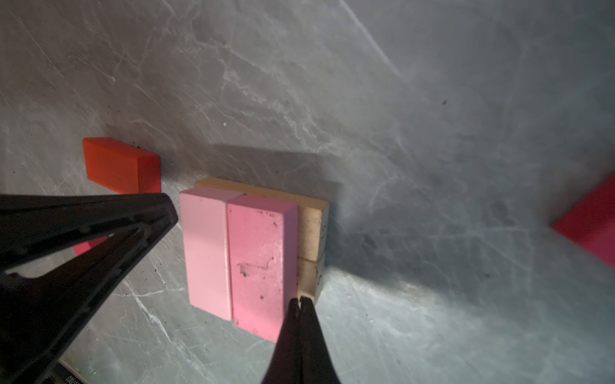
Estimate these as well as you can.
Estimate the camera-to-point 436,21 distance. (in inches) 3.1 inches
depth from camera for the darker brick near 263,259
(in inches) 3.7 inches
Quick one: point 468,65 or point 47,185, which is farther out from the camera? Point 47,185
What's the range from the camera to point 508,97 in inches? 2.9 inches
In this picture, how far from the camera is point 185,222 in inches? 4.2 inches
